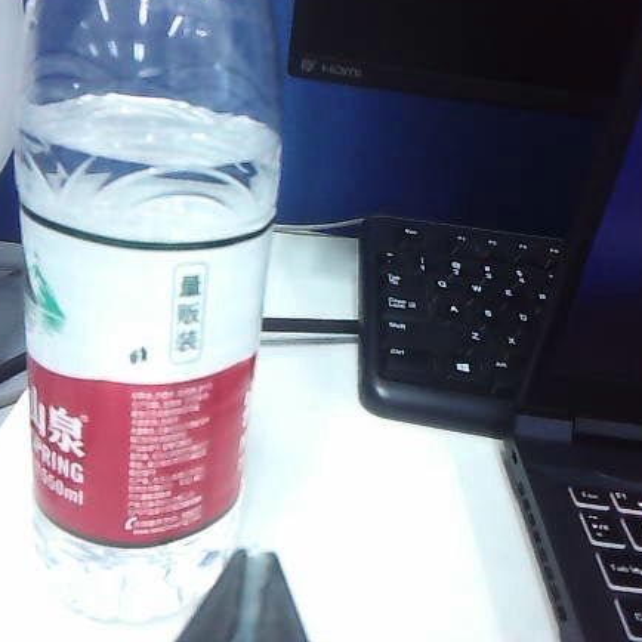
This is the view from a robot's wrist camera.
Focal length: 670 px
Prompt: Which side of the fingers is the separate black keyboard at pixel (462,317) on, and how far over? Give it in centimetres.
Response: 8.1 cm to the right.

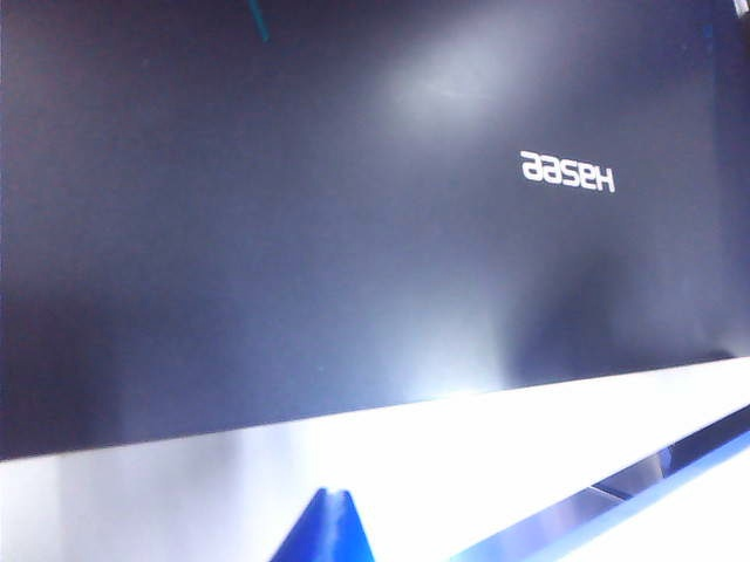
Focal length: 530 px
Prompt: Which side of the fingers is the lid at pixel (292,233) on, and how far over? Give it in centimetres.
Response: 1.3 cm to the left.

